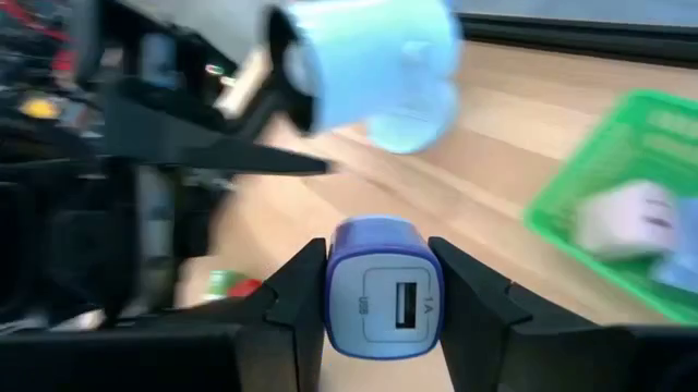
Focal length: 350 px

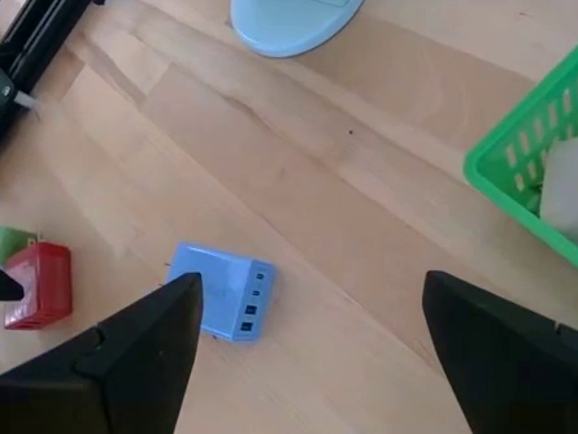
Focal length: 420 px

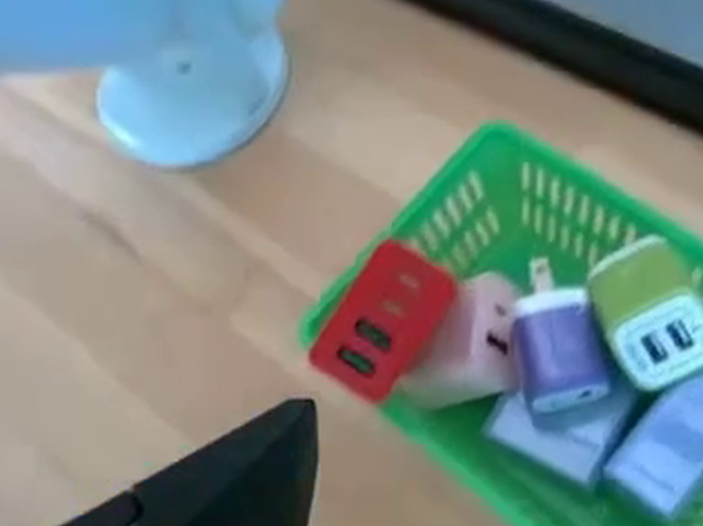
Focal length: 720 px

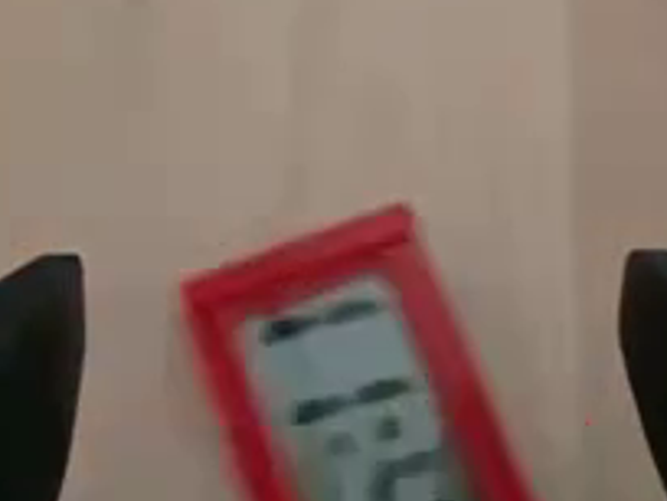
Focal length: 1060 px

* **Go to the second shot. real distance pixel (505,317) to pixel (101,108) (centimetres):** 37.3
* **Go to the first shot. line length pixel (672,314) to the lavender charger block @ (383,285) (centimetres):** 19.4
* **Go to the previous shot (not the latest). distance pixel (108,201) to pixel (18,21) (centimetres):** 12.7
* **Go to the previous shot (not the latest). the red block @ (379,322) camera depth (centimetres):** 22.1
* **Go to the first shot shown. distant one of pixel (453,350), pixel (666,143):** pixel (666,143)
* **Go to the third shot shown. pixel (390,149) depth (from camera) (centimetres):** 35.5
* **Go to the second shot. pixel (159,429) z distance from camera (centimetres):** 7.8
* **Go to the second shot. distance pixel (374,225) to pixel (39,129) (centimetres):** 35.3
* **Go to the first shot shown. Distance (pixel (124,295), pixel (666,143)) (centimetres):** 32.5
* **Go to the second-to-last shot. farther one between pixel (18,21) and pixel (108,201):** pixel (108,201)
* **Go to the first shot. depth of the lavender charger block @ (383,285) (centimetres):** 8.2
